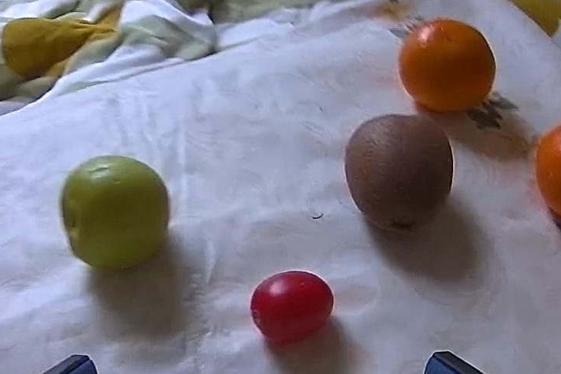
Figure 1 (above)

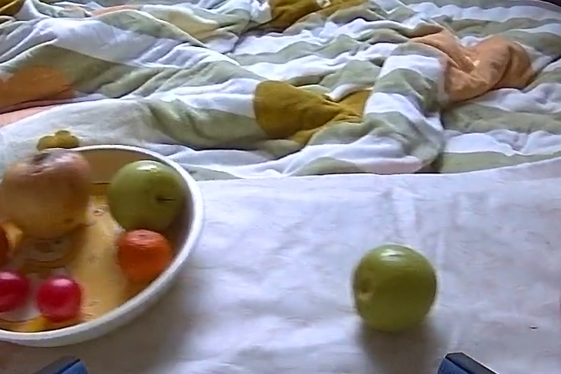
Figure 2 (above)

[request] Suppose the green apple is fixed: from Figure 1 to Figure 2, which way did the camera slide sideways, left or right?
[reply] left
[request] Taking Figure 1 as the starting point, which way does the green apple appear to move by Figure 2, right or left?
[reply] right
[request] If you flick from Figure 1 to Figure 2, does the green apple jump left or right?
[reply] right
